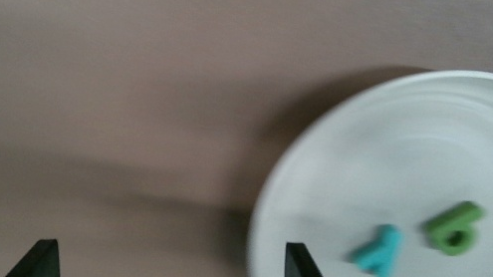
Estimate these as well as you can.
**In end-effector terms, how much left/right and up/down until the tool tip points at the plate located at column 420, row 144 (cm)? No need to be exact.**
right by 14 centimeters / up by 3 centimeters

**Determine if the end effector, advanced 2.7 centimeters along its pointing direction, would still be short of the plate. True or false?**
true

